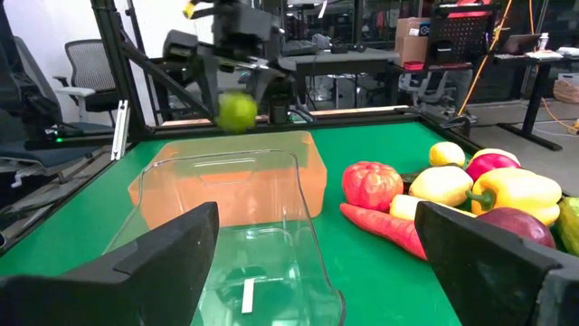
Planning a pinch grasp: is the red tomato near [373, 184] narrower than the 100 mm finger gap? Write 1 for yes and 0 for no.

1

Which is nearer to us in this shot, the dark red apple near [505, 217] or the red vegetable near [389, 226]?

the dark red apple

